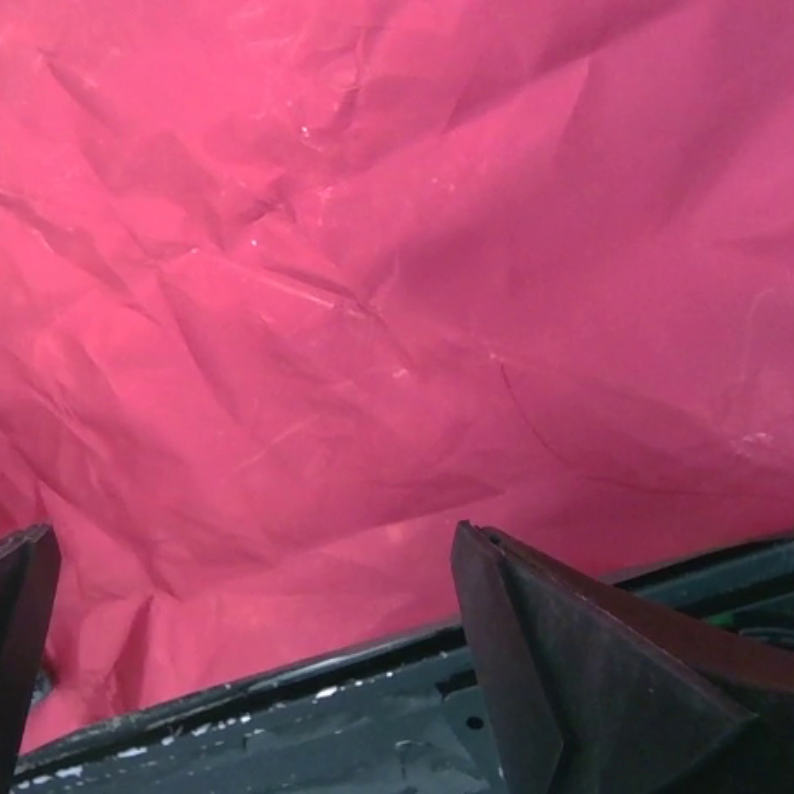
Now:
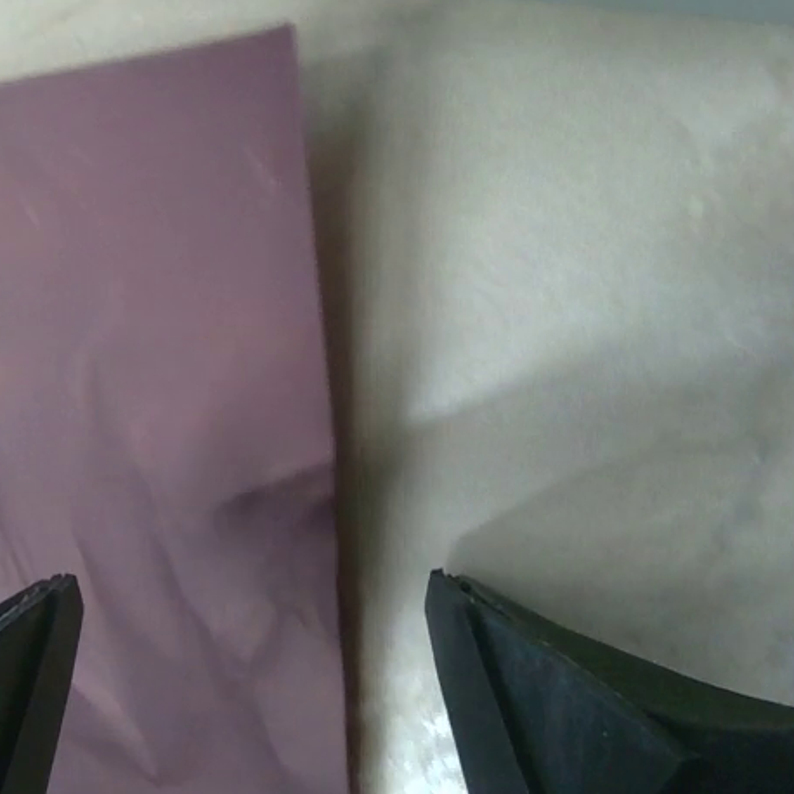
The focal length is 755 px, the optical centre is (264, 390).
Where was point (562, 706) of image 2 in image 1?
on the gripper
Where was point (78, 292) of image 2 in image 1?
out of view
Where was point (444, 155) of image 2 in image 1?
out of view
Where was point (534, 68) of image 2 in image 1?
out of view
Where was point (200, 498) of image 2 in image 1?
out of view
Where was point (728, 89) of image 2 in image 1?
out of view
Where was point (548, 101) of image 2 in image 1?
out of view
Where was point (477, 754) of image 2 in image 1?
on the gripper
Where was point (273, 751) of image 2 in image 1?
out of view
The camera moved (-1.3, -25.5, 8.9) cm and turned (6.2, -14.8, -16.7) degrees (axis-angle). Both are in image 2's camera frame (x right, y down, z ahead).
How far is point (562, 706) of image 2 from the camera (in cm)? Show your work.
Match in image 1: it moves with the camera, so can't triangulate
Depth by eye ≈ 8.4 cm
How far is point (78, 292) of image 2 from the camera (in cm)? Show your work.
Match in image 1: out of view, so can't triangulate
Depth by eye ≈ 18.5 cm
